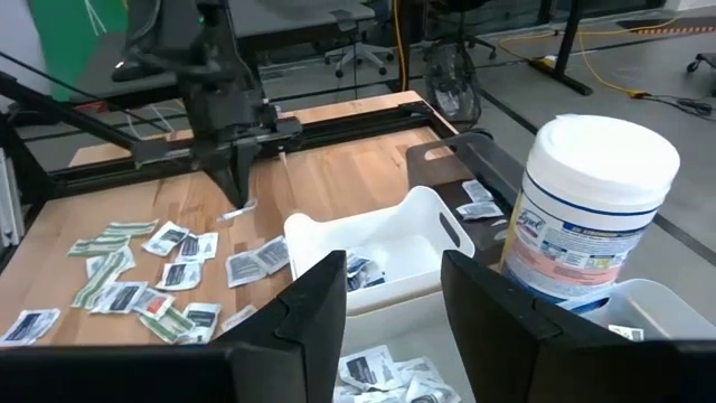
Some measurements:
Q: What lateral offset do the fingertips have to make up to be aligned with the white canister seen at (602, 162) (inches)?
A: right 6.7
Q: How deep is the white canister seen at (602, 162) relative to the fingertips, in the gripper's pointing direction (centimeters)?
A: 17.0
